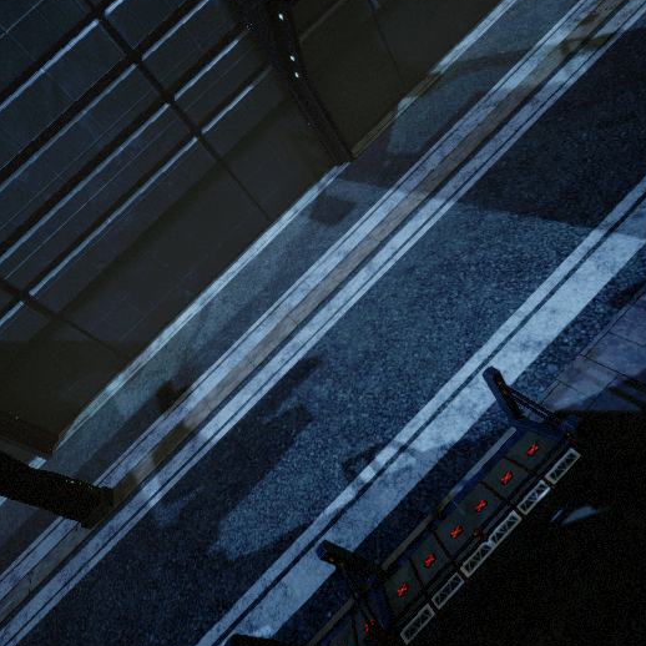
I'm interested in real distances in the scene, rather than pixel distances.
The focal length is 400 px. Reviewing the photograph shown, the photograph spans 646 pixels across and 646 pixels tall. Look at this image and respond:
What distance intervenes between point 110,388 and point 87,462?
251 centimetres

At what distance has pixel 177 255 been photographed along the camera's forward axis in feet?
38.3

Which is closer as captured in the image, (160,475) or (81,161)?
(160,475)

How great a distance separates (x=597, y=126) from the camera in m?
6.92

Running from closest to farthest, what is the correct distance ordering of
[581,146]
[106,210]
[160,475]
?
[581,146], [160,475], [106,210]

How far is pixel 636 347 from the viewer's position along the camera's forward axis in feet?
14.2

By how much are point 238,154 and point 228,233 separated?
7.24 feet

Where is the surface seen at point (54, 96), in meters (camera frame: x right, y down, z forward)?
(-5.81, -4.88, 9.13)

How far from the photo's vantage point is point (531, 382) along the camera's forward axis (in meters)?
4.76

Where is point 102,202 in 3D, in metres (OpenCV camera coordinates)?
(-5.42, -2.95, 10.23)

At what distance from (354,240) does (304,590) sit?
6882 millimetres

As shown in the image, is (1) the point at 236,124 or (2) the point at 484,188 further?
(1) the point at 236,124

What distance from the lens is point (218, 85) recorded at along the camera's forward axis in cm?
1042

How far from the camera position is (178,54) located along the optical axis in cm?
983

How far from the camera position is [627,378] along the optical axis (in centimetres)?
418

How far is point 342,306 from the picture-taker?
7.92 metres

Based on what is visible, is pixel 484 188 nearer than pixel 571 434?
No

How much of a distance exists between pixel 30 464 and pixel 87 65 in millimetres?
10597

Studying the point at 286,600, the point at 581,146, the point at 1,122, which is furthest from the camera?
the point at 1,122

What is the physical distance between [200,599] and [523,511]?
4710 mm

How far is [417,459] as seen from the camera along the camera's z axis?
4990 millimetres

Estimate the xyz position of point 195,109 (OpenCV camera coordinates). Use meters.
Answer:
(-3.17, -5.32, 10.37)

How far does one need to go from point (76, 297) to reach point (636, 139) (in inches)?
491
